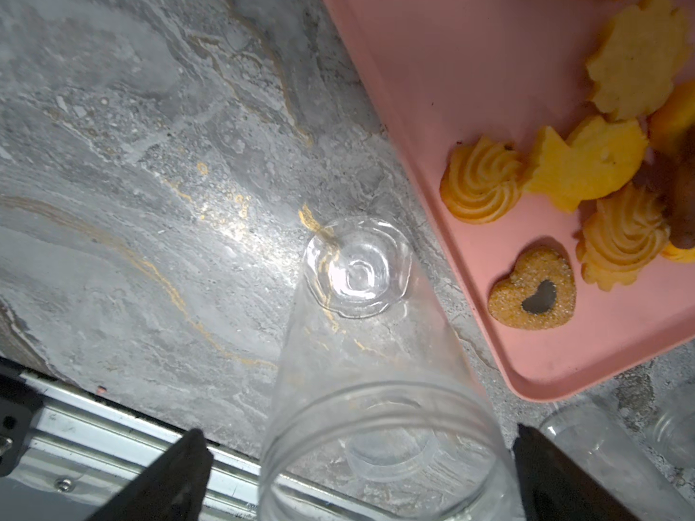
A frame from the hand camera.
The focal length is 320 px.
move to the pink tray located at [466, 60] in tool frame	Right 4.4 cm, up 10.1 cm and forward 10.3 cm
tool-frame up/down offset to the cookies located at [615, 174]	Up 5.7 cm
gripper tip distance to the heart-shaped cookie	13.2 cm
the cookies left-right relation to gripper	Right
approach-axis distance from the gripper tips to the cookies	8.8 cm
